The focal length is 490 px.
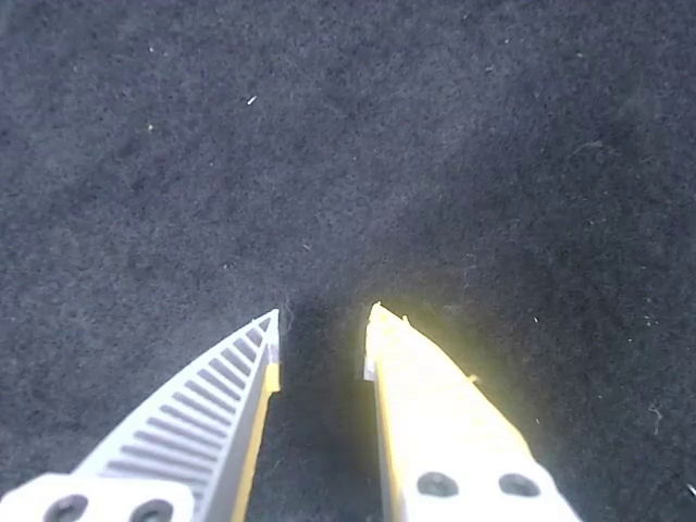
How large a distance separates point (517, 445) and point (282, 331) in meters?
0.07

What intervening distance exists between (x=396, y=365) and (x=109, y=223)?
0.267 ft

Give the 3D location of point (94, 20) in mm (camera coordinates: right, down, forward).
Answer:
(-61, -59, 124)

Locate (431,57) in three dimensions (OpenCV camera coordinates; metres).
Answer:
(0.025, -0.051, 0.128)

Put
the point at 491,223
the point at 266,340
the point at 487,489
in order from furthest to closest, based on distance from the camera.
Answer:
the point at 491,223, the point at 266,340, the point at 487,489

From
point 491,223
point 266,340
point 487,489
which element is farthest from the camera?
point 491,223

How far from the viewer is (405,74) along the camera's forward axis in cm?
12.8

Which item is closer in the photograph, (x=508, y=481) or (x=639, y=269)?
(x=508, y=481)

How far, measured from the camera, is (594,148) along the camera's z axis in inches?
5.27

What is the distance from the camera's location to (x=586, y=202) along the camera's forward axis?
0.14 metres

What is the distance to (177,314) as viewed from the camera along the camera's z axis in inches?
5.11

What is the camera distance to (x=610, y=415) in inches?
5.59

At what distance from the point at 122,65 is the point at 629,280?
14.7 centimetres

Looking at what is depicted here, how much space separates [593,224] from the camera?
0.14 m

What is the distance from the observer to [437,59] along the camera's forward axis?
0.423 ft

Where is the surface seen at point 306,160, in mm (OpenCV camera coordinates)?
(-8, -24, 128)

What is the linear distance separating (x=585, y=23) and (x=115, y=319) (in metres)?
0.15

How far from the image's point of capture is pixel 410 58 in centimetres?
12.8

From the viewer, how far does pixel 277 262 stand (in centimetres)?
13.0

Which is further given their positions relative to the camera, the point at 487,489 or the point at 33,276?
the point at 33,276

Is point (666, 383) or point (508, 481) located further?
point (666, 383)

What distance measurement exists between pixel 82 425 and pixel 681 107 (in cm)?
18.3

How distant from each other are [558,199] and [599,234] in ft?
0.05
